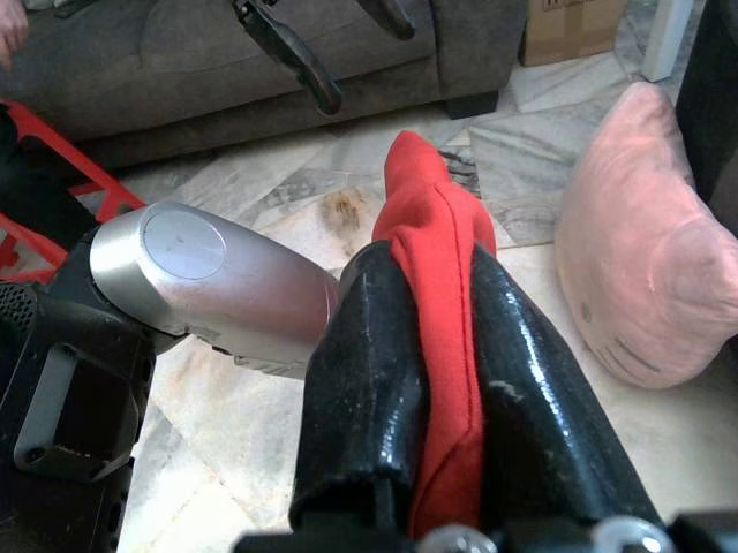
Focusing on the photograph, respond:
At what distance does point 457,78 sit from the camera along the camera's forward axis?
1107 millimetres

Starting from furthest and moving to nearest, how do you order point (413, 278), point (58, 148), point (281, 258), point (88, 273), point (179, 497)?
point (58, 148), point (179, 497), point (281, 258), point (88, 273), point (413, 278)

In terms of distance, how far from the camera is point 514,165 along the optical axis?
1086 millimetres

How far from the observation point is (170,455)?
35.59 inches

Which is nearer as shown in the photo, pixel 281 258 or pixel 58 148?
pixel 281 258

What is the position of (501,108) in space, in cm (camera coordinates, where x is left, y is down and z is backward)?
(-34.5, -41.9, -120.1)

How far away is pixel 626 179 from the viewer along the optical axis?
25.41 inches

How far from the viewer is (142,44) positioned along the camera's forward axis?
108.0cm

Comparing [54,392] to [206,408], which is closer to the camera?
[54,392]

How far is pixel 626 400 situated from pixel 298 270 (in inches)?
26.48

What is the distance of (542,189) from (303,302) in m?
0.863

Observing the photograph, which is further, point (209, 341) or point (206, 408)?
point (206, 408)

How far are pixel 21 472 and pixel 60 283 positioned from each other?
4.20 inches

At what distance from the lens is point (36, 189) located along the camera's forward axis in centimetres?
89.4

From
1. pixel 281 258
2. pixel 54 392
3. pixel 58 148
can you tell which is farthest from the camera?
pixel 58 148

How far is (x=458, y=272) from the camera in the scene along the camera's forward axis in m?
0.065

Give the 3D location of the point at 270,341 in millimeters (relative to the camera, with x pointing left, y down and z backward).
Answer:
(61, 45, -298)

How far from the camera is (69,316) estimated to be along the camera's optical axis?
0.214 m

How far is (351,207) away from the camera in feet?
3.739

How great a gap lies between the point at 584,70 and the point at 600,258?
0.763 meters

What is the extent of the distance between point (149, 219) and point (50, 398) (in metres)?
0.110

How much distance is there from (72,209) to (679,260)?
3.467ft

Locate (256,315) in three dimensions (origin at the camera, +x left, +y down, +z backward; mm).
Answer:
(67, 26, -283)
